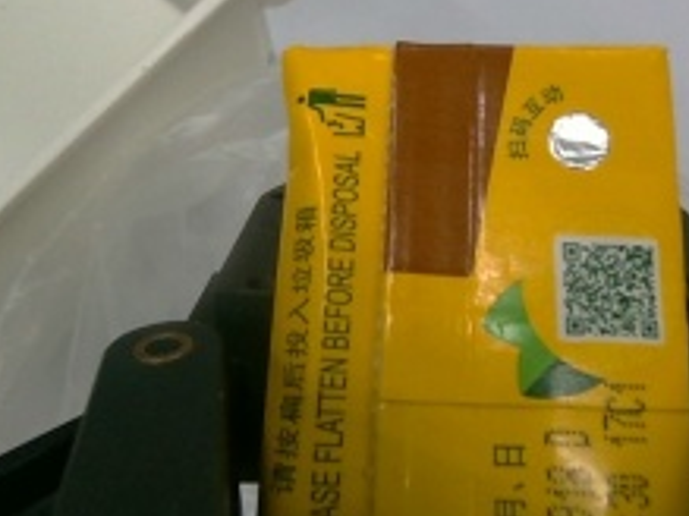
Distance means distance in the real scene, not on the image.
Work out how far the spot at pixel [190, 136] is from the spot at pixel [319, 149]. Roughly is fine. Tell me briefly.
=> Best guess: 5 inches.
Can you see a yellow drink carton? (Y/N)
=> Y
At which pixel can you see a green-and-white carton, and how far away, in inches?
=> There isn't a green-and-white carton in this view.
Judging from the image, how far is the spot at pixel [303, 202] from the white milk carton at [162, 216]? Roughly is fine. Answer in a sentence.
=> I can't find the white milk carton in this picture.
